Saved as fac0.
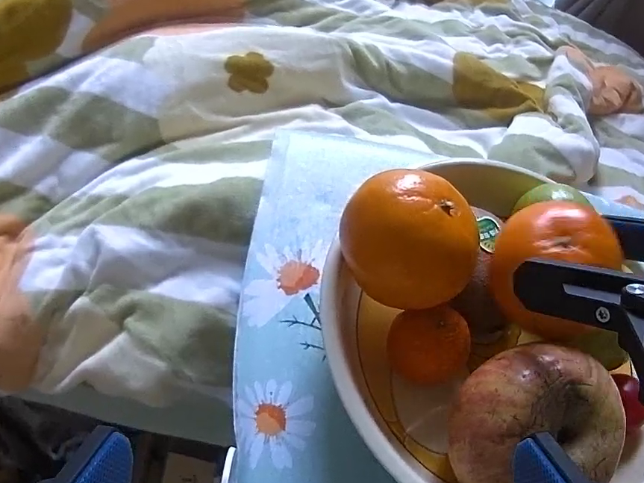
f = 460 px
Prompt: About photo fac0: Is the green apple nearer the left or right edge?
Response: Right.

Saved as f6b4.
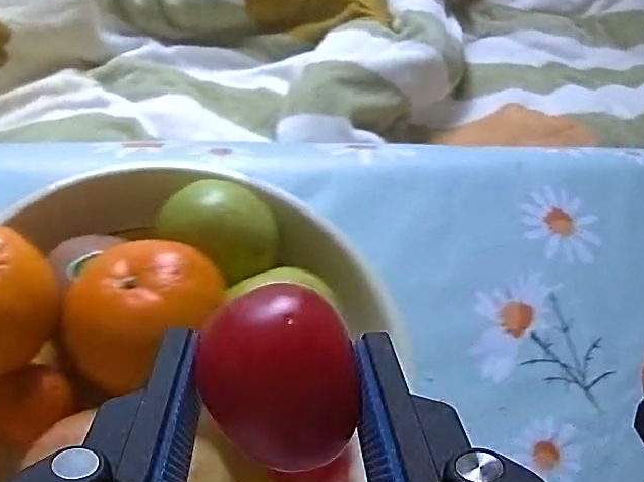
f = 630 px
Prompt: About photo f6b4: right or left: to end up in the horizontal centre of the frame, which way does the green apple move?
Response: Right.

